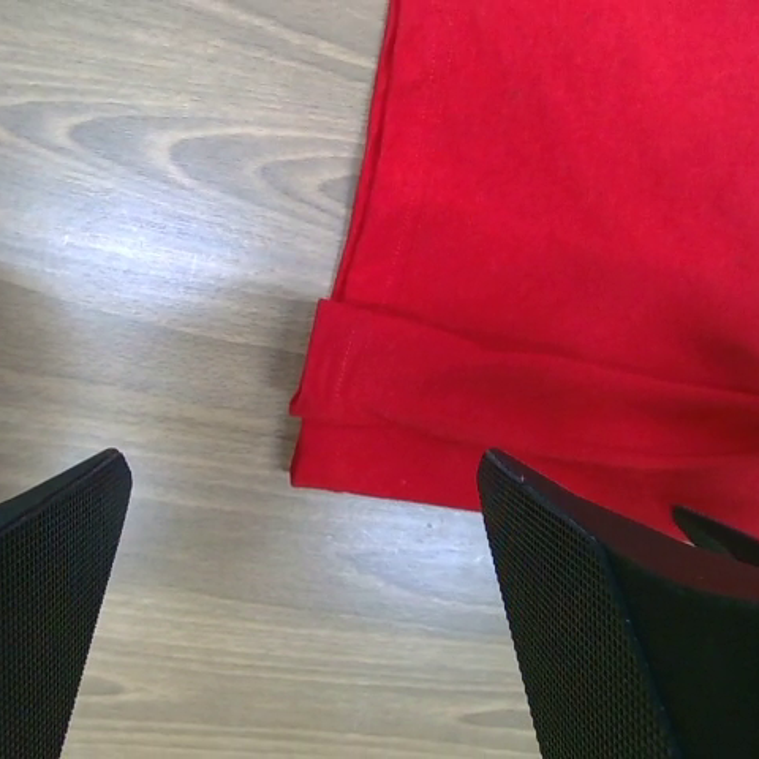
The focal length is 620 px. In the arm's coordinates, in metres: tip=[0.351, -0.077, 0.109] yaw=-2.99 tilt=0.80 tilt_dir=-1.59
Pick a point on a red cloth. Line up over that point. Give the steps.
Red cloth: pixel (582, 283)
Where the gripper would land: (268, 405)
Error right in the image ≈ 0.132 m
Error up in the image ≈ 0.049 m
Image right, in the arm's axes = (cos(yaw), sin(yaw)) = (cos(-2.99), sin(-2.99)) = (-0.989, -0.151)
Image up, in the arm's axes = (-sin(yaw), cos(yaw)) = (0.151, -0.989)
Move = error right × image right + error up × image up = 0.132 × (-0.989, -0.151) + 0.049 × (0.151, -0.989) = (-0.123, -0.068) m
New position = tip + move = (0.351, -0.077) + (-0.123, -0.068) = (0.228, -0.145) m
Distance to move = √((-0.123)² + (-0.068)²) = 0.141 m
Lined up to begin with (within 0.02 m)? 0.141 ≥ 0.02, so no
